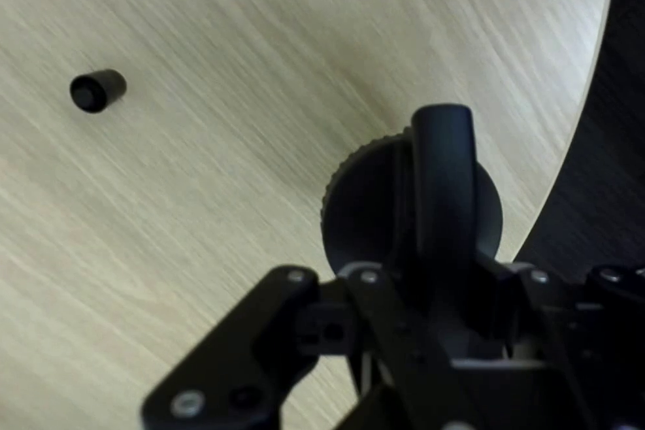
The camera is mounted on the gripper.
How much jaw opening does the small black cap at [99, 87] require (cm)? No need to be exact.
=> 2 cm
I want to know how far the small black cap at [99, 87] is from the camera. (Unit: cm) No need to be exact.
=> 23 cm
